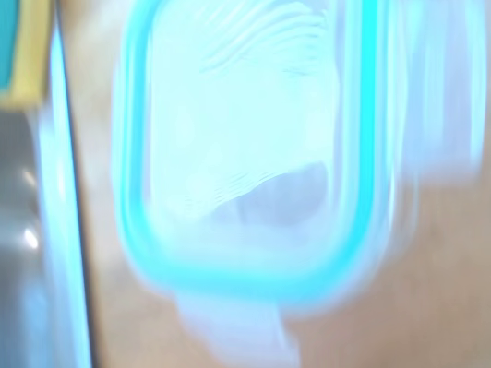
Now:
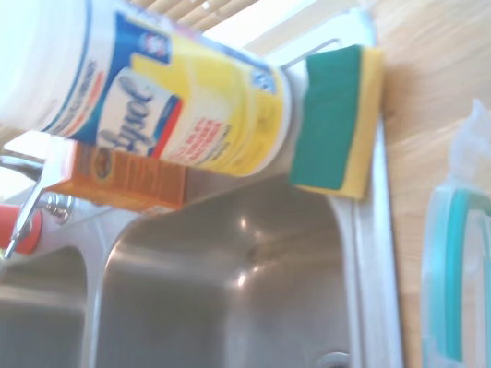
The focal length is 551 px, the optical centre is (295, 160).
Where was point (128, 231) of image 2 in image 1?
out of view
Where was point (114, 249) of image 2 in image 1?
out of view
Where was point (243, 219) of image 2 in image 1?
out of view
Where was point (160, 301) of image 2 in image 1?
out of view
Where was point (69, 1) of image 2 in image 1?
out of view
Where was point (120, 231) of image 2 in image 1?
out of view
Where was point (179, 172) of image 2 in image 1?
out of view
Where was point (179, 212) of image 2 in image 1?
out of view
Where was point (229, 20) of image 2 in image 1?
out of view
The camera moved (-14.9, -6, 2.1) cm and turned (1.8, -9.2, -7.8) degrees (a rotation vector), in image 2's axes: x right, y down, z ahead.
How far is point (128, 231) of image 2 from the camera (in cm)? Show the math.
Match in image 1: out of view, so can't triangulate
Depth: about 61.3 cm
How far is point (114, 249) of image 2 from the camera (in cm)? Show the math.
Match in image 1: out of view, so can't triangulate
Depth: about 62.4 cm
